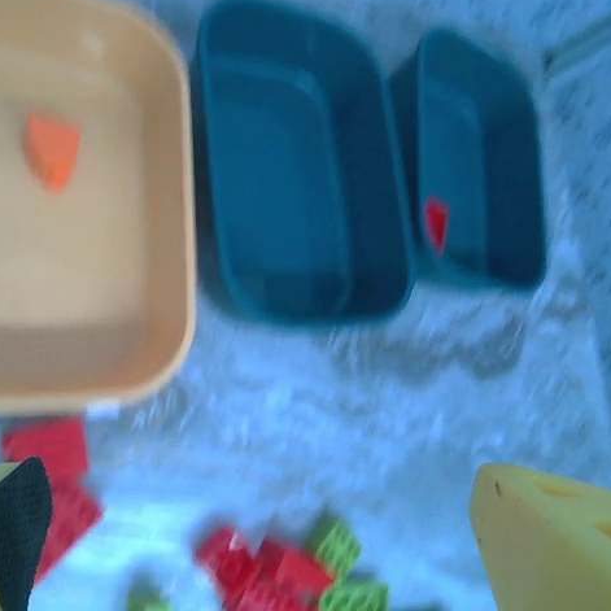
Which way should the orange rounded plastic bin located at [11, 296] slide to get closer to the centre of the photo, left or right?
A) right
B) left
A) right
Would pushing the orange lego located at [53, 140] toward the gripper mean moving it leftward in the camera's view?
A) yes
B) no
B) no
Taking rightward in the camera view as positive, is the sideways position of the orange lego located at [53, 140] minus that of the gripper negative or positive?
A) positive
B) negative
B) negative
